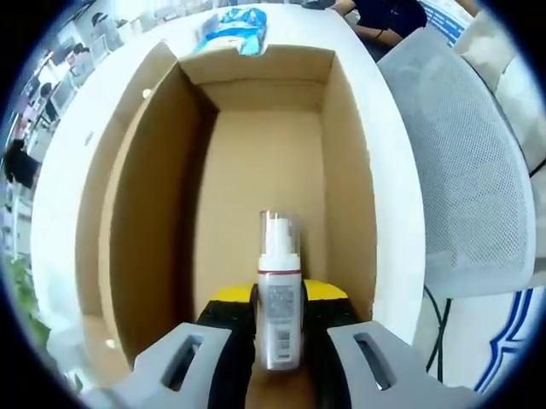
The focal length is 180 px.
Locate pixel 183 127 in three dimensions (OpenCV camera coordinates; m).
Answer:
(-0.098, -0.077, 0.154)

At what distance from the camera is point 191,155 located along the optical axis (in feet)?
0.584

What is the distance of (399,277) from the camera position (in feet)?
0.513

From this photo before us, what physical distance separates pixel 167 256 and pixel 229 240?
0.061 metres

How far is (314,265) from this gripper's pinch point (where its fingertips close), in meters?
0.048

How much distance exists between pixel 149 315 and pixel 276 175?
177 millimetres

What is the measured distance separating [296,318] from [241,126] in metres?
0.196

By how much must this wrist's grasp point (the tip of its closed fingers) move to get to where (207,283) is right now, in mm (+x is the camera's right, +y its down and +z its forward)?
(-66, 26, 25)

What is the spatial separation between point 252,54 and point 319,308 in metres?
0.197

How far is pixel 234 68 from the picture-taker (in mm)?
136

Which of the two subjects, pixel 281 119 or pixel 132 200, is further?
pixel 281 119

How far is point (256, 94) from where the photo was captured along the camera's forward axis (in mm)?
175

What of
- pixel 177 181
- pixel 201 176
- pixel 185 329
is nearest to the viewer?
pixel 185 329

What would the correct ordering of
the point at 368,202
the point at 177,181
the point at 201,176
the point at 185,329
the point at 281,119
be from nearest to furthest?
the point at 185,329 < the point at 368,202 < the point at 177,181 < the point at 201,176 < the point at 281,119

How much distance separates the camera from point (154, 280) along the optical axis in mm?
112

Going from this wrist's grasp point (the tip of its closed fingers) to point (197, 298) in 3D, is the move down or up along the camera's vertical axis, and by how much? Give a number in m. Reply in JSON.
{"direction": "down", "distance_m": 0.043}

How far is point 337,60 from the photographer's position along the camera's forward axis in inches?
4.56

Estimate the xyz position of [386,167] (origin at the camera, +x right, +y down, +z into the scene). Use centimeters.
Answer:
(13.0, -4.3, 18.9)

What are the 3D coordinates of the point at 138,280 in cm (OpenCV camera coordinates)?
(-10.4, 5.8, 9.3)

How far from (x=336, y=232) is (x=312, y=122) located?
134 millimetres

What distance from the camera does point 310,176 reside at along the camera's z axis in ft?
0.590

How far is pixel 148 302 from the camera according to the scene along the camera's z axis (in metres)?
0.097

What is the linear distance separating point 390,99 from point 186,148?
0.313 metres

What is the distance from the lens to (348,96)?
4.29 inches

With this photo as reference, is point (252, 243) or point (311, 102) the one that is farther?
point (311, 102)

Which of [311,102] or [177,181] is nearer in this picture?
[177,181]

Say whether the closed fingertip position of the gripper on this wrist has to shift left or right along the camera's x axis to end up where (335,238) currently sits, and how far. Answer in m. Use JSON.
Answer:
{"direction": "right", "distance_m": 0.048}
